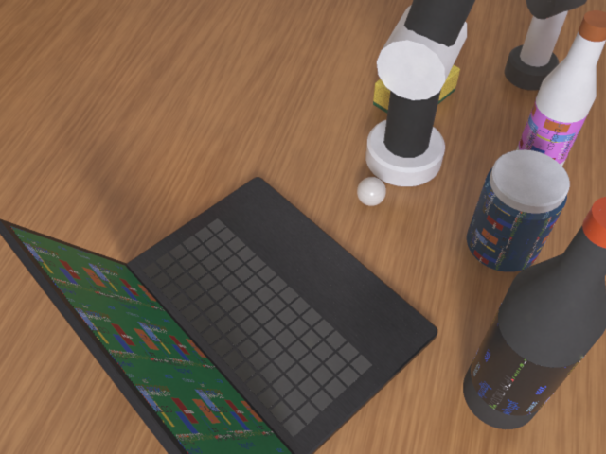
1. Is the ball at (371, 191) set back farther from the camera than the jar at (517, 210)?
yes
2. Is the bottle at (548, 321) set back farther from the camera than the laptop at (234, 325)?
no
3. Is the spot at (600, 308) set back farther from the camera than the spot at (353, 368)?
no
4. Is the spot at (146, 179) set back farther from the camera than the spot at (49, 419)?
yes
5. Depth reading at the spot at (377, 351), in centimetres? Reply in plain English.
The spot at (377, 351) appears at a camera distance of 65.3 centimeters.
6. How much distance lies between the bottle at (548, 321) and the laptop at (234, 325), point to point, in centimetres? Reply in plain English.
From the bottle at (548, 321) to the laptop at (234, 325) it is 33.6 centimeters.
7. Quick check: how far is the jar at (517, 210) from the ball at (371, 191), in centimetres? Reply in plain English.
The jar at (517, 210) and the ball at (371, 191) sit about 18.4 centimeters from each other.
